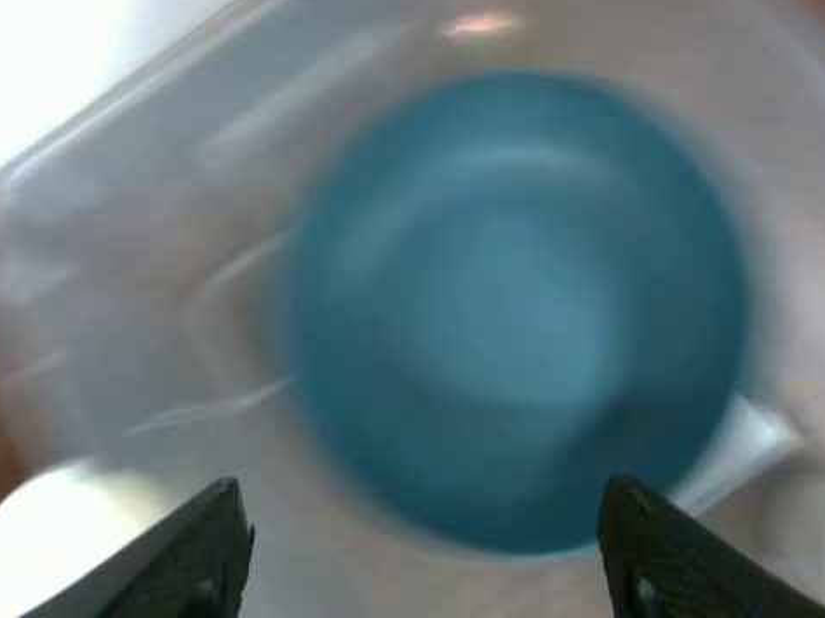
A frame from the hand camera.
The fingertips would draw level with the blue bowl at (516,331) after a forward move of 0.16 meters.
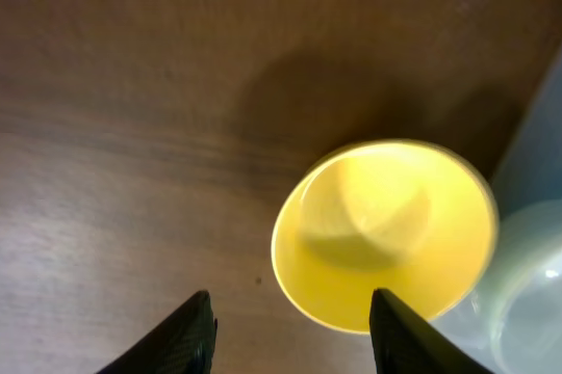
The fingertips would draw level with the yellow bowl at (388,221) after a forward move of 0.12 meters.
